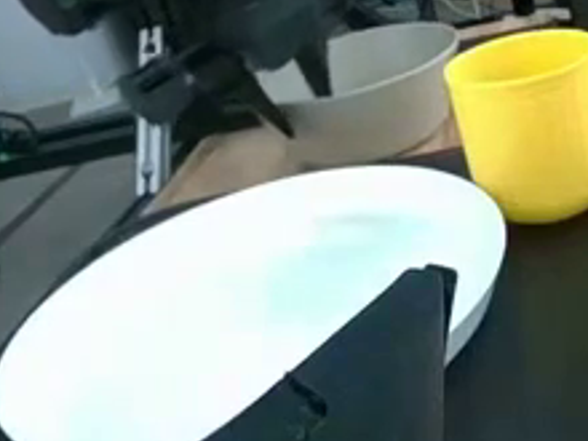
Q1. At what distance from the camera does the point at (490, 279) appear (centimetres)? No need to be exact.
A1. 40

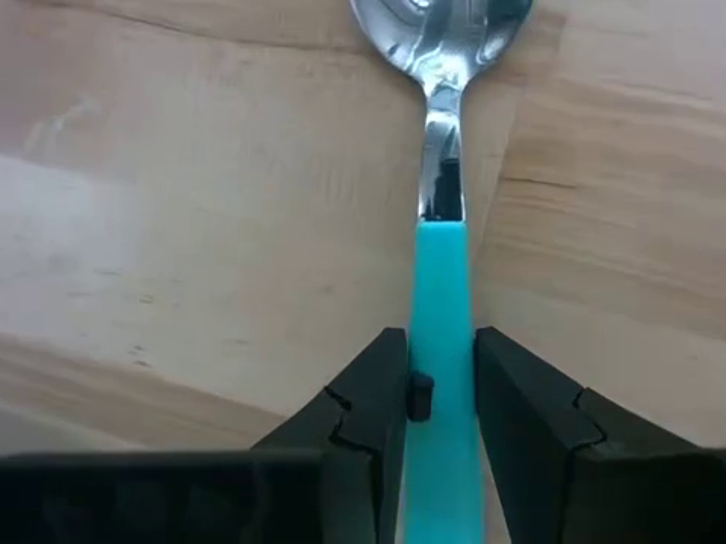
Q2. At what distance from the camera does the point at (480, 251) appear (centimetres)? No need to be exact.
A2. 11

